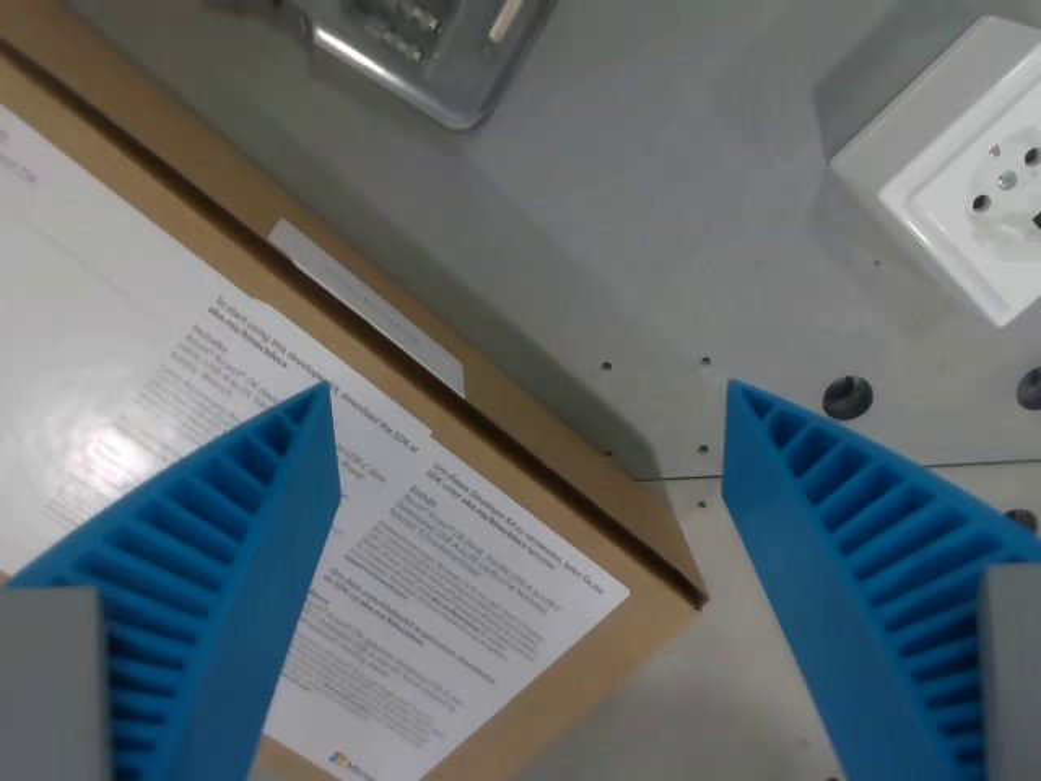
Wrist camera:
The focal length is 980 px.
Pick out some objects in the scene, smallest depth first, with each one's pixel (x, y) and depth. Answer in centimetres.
- brown cardboard box: [60, 78]; 26.3 cm
- white power socket: [952, 168]; 27.9 cm
- clear plastic container: [452, 61]; 29.8 cm

